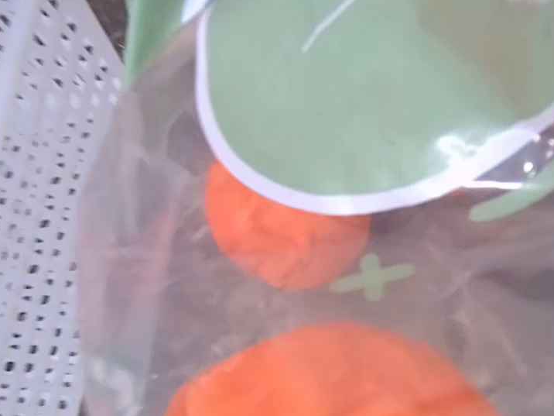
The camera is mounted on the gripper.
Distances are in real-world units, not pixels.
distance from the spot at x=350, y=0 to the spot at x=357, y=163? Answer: Best guess: 51 millimeters.
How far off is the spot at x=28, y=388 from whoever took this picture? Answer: Approximately 247 millimeters.
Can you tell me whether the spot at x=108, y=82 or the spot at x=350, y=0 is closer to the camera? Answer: That's the spot at x=350, y=0.
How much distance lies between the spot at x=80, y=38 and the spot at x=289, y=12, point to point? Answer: Around 152 millimeters, point to point.
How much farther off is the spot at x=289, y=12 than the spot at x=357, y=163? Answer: About 41 millimeters further away.
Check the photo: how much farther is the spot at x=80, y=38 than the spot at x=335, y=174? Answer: Close to 152 millimeters.
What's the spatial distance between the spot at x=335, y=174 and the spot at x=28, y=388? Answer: Close to 187 millimeters.
